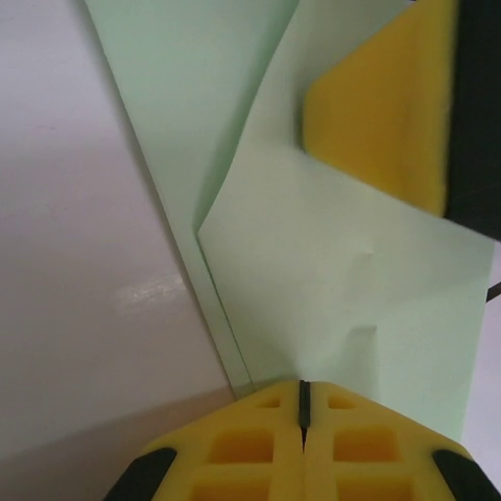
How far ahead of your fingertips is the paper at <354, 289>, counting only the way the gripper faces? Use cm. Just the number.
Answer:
2.5
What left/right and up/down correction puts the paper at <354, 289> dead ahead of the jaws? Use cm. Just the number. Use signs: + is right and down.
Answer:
(1.3, -1.5)
